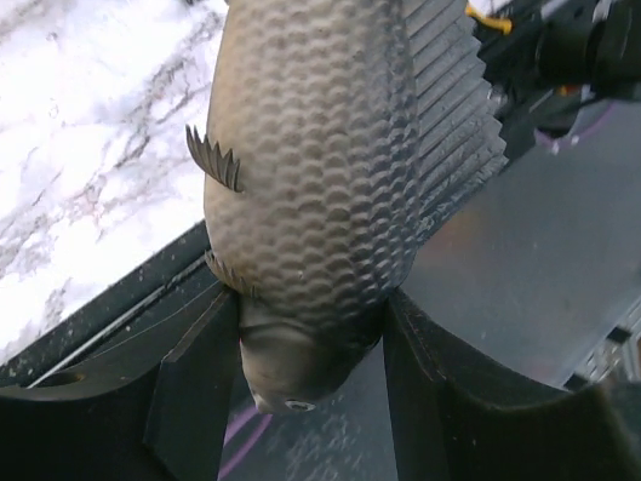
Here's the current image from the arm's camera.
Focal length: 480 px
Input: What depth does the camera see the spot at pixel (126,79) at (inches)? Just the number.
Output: 12.2
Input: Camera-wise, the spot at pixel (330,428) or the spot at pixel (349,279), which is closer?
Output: spot at pixel (349,279)
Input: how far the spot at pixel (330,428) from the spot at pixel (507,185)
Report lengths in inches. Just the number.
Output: 12.6
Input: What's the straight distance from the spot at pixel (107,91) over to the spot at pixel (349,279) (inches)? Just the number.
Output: 10.1
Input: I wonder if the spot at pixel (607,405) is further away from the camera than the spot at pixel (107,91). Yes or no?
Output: no
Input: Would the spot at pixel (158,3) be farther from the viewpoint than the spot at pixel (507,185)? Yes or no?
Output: no
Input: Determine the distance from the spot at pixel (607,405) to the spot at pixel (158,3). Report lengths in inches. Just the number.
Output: 13.6
